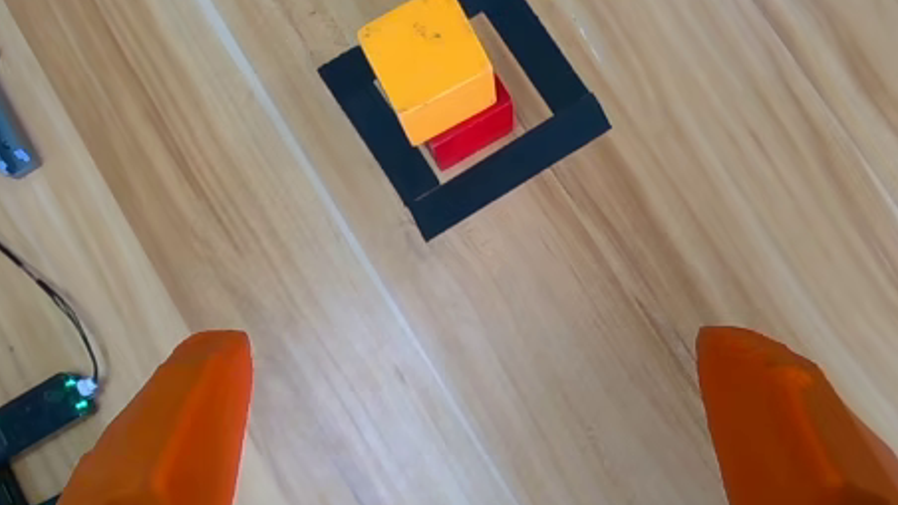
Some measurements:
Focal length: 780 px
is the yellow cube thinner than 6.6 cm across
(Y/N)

Y.

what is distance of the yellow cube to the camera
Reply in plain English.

Measured from the camera, the yellow cube is 29.2 cm away.

